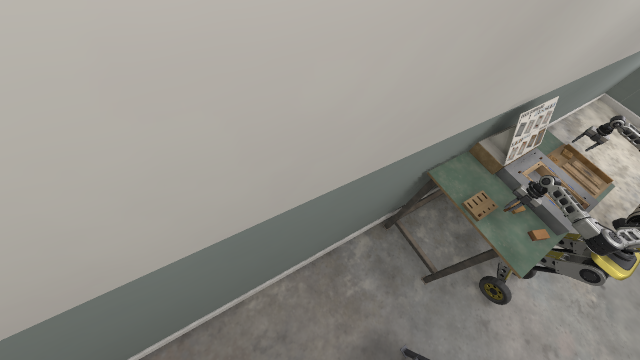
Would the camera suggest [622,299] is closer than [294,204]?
No

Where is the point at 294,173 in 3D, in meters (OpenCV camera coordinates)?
(-0.066, -0.017, 0.665)

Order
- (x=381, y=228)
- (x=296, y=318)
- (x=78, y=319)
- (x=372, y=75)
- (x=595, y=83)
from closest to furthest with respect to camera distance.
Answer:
(x=372, y=75) → (x=78, y=319) → (x=296, y=318) → (x=381, y=228) → (x=595, y=83)

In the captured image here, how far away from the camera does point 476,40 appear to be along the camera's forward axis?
61.4 cm

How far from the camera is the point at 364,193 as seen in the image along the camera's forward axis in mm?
1192

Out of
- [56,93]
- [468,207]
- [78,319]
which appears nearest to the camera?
[56,93]

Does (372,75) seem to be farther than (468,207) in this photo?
No

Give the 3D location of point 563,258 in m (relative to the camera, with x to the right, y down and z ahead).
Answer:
(1.398, 0.451, 1.481)

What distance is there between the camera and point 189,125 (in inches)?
14.70

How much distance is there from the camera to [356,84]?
0.504 m

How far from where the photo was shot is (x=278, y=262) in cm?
139.3

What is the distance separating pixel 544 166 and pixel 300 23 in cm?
185.4

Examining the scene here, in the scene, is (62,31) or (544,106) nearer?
(62,31)

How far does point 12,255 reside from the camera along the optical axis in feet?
1.287

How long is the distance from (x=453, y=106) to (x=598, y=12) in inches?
24.32

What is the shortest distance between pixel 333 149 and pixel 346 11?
35.0 cm

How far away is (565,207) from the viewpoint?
1.081m

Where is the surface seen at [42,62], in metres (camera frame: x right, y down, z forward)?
(-0.251, -0.106, 0.234)

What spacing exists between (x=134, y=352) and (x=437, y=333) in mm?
1810

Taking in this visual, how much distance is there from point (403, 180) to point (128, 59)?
132.0 cm

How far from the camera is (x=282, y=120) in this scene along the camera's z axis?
18.64 inches

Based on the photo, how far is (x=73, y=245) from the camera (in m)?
0.445

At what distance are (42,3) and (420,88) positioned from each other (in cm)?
66.5
